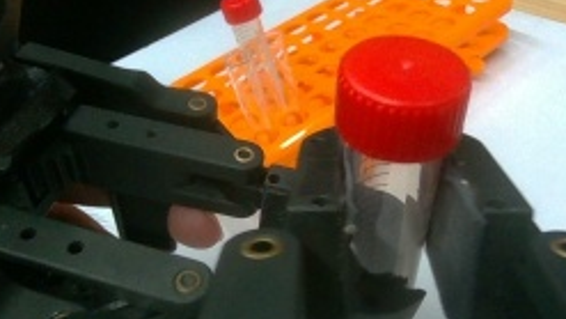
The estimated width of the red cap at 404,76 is 19 millimeters.
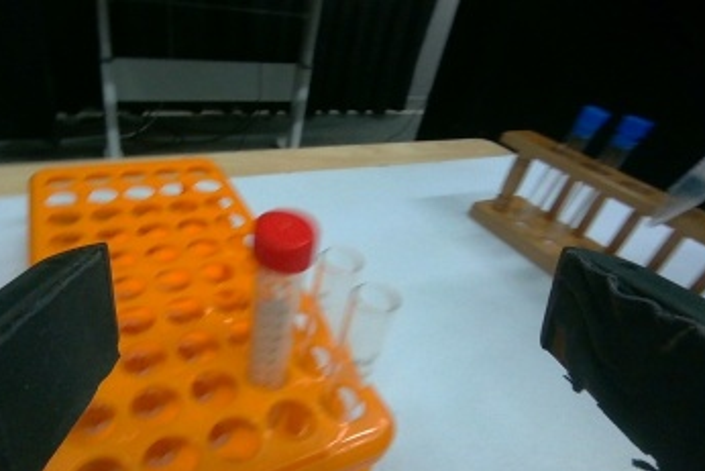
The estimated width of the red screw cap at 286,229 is 18 millimeters.
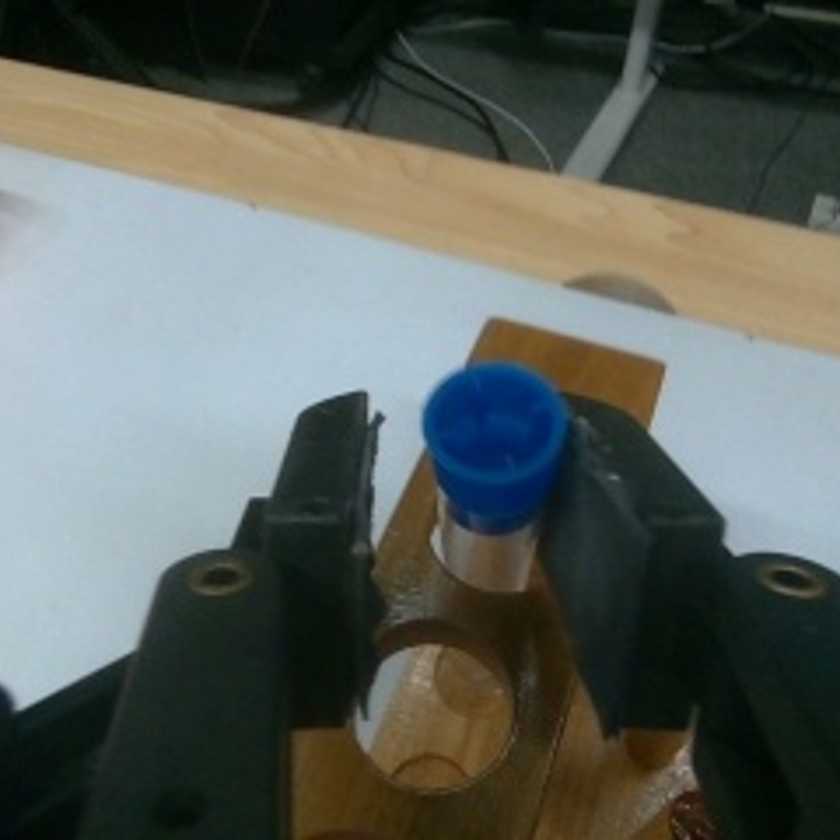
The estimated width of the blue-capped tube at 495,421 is 13 millimeters.
